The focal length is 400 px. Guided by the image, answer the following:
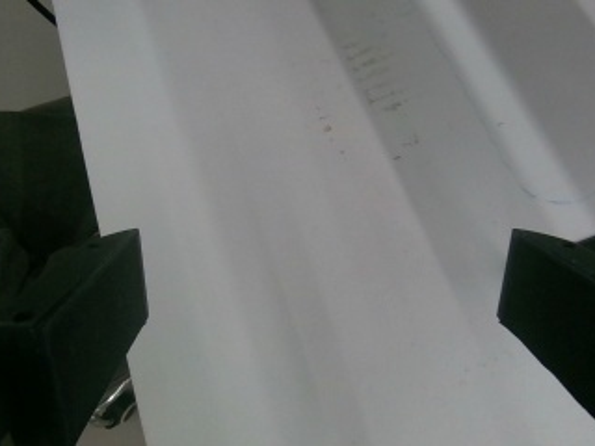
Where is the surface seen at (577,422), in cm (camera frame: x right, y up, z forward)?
(18.3, -13.1, 26.9)

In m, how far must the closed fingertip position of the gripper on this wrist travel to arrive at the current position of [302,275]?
0.18

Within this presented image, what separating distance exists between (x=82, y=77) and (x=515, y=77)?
14.69 inches

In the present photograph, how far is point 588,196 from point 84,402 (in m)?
0.37

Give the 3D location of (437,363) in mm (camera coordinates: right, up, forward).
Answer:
(95, -96, 277)

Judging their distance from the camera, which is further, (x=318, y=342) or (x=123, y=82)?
(x=123, y=82)

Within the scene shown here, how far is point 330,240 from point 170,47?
22.1 cm

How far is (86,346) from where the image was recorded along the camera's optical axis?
2.65 inches

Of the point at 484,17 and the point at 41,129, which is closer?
the point at 484,17

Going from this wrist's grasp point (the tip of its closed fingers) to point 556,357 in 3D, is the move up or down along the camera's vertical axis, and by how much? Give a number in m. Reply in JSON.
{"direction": "down", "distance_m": 0.019}

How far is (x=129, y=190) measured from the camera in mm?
306

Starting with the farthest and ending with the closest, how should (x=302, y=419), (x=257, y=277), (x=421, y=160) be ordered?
(x=421, y=160)
(x=257, y=277)
(x=302, y=419)

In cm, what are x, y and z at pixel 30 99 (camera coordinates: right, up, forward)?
(-69.1, 32.0, 101.2)

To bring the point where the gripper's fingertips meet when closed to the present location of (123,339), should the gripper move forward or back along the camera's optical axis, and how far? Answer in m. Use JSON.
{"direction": "back", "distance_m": 0.031}

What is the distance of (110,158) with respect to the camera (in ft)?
1.03

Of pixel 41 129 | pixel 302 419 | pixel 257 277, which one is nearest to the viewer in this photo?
pixel 302 419

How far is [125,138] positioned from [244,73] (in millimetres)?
114

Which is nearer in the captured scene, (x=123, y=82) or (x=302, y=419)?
(x=302, y=419)

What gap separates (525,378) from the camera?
27.7 cm

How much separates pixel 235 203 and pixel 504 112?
0.779 feet

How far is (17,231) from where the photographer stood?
441 mm

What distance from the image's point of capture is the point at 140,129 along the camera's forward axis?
32.3 centimetres

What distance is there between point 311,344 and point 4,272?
36.0cm

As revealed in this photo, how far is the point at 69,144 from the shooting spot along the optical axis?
463 millimetres

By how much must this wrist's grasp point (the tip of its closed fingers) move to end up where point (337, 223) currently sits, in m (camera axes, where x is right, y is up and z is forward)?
(0.025, 0.008, 0.193)

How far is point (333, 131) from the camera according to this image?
1.084ft

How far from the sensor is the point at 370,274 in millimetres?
294
